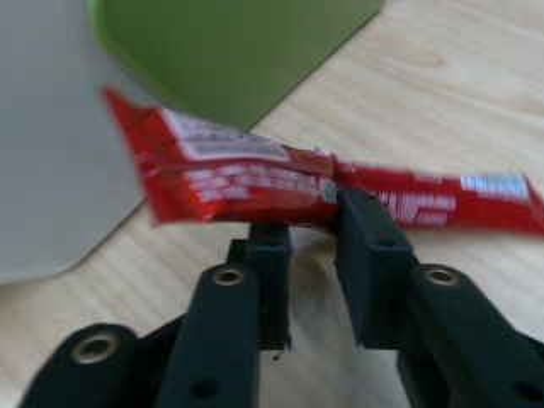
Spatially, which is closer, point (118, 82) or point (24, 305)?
point (118, 82)

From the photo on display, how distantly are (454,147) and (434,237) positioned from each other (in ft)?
0.14

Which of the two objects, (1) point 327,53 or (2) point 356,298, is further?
(1) point 327,53

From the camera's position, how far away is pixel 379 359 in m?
0.10

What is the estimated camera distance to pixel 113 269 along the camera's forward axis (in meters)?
0.12

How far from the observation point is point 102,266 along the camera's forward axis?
0.12 meters

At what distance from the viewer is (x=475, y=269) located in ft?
0.39

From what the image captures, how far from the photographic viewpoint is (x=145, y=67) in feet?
0.29

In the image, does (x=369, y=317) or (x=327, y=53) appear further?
(x=327, y=53)

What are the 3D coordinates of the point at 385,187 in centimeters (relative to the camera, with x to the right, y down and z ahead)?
(3.1, -0.4, 10.0)

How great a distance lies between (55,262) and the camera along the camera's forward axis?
109 millimetres

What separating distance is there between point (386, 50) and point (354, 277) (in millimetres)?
132

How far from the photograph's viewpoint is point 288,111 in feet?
0.50

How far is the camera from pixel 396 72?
0.16 m

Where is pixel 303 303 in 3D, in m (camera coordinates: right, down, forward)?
(0.010, 0.031, 0.114)

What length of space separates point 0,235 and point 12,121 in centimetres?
3.2

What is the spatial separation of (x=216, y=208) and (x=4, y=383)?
3.48 inches
